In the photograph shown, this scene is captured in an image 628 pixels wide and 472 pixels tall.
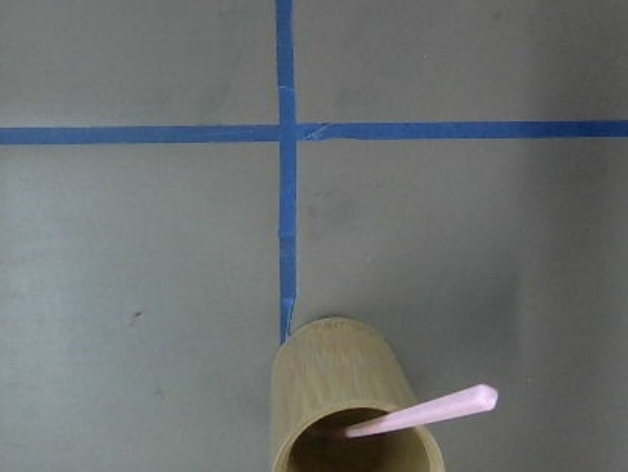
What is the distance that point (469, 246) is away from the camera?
17.39 inches

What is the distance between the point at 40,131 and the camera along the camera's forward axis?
41.8 centimetres

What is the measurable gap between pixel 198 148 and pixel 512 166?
19.0cm

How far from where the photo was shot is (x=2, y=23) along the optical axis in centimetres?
40.6

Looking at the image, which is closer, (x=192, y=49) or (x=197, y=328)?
(x=192, y=49)

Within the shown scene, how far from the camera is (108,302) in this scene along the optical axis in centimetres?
43.9

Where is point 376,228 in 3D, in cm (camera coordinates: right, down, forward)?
(3.9, -0.5, 43.7)

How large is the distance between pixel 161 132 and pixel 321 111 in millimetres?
95

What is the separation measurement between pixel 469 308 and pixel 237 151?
17.5cm

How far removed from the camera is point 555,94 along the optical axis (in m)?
0.425

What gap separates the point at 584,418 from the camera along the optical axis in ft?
1.533

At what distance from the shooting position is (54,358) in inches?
17.51

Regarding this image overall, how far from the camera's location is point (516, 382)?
460 mm

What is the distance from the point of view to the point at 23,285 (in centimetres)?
43.5

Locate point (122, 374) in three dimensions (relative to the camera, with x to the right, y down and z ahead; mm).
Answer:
(-121, 87, 449)

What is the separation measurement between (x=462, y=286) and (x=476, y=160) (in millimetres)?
79

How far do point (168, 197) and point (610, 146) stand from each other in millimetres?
271

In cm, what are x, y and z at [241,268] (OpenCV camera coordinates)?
(-4.5, 2.0, 43.9)

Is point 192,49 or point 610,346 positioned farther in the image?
point 610,346

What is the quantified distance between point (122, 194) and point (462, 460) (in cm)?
27.9

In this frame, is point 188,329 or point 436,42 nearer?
point 436,42
